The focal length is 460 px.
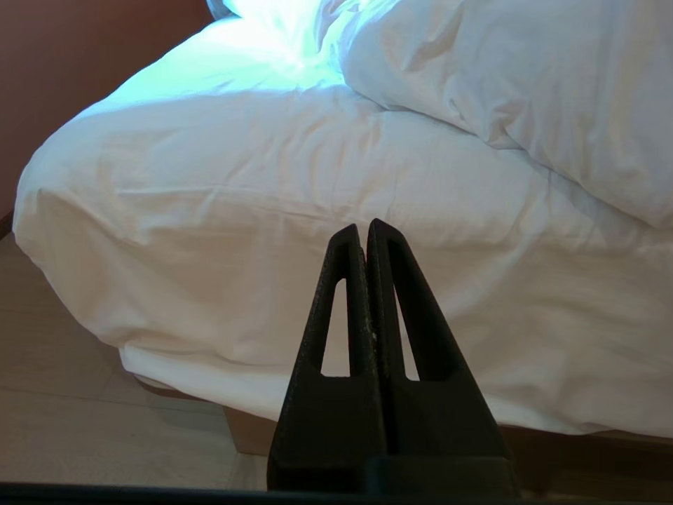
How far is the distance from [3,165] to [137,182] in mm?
1156

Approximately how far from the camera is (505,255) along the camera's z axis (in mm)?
399

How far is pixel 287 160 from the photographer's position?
0.438 m

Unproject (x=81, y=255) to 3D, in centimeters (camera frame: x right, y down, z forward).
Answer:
(-27.8, 0.3, 49.2)

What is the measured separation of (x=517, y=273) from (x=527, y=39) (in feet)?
0.665

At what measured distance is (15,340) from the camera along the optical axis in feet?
3.290

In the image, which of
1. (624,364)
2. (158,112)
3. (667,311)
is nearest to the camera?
(667,311)

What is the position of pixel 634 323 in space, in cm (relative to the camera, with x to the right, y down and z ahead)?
(26.6, 6.4, 41.5)

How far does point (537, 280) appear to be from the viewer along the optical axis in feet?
1.337

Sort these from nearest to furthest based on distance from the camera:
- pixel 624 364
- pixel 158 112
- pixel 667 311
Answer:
pixel 667 311, pixel 624 364, pixel 158 112

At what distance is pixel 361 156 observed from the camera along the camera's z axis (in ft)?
1.439

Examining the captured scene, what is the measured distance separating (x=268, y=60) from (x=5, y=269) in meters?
0.981

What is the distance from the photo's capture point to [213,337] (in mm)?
514

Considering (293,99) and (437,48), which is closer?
(437,48)

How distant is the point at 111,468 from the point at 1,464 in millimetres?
206

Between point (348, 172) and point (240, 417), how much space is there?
459mm

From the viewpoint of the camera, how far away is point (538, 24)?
401mm

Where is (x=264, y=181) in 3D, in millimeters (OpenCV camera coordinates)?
(-67, -66, 427)

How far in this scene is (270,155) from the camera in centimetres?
44.3

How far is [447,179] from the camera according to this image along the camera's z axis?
41.4 centimetres

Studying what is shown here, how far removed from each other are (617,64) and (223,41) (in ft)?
1.898

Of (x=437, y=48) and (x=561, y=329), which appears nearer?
(x=561, y=329)

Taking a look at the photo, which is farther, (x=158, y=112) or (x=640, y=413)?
(x=158, y=112)
